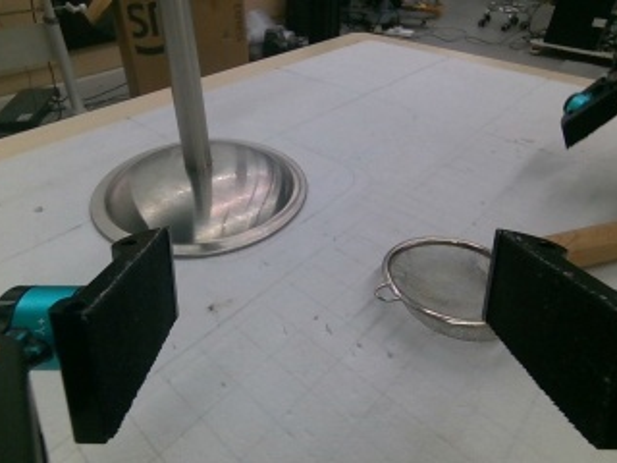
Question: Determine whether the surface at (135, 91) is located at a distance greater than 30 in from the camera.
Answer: Yep.

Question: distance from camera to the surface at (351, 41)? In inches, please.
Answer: 26.8 in.

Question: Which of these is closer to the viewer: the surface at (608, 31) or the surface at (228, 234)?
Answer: The surface at (228, 234).

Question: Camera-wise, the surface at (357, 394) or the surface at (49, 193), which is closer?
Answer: The surface at (357, 394).

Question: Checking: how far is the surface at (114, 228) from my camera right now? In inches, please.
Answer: 9.8 in.

